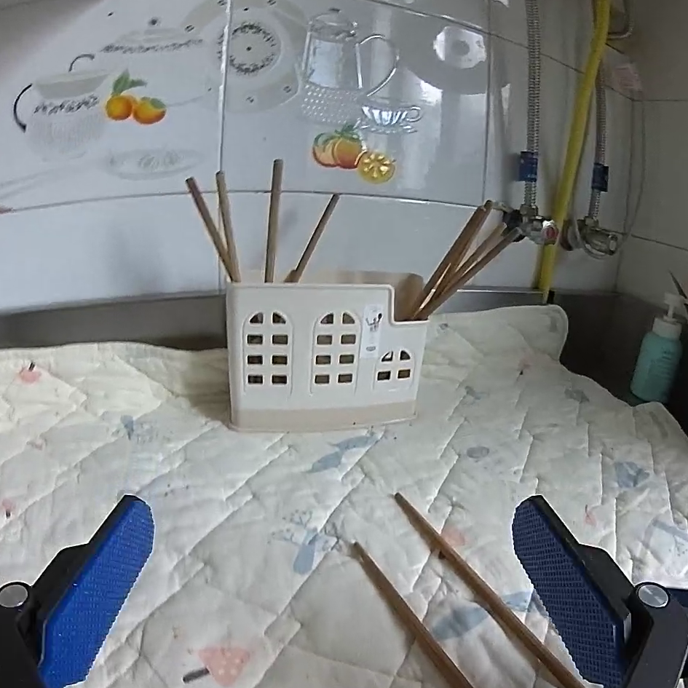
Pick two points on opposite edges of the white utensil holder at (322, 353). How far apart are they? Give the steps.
Actual span ≈ 18.8 cm
Opposite edges: (229, 355), (424, 347)
Span in the image = sqrt((424 - 229)^2 + (355 - 347)^2) = 195 px
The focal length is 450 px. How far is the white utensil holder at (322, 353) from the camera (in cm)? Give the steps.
Distance = focal length * actual span / span in the image = 450 * 18.8 / 195 = 43.4 cm
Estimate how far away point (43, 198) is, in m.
0.372
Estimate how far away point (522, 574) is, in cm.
26.1
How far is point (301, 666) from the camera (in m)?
0.198
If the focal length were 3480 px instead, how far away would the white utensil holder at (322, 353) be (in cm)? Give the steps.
Distance = focal length * actual span / span in the image = 3480 * 18.8 / 195 = 335.5 cm
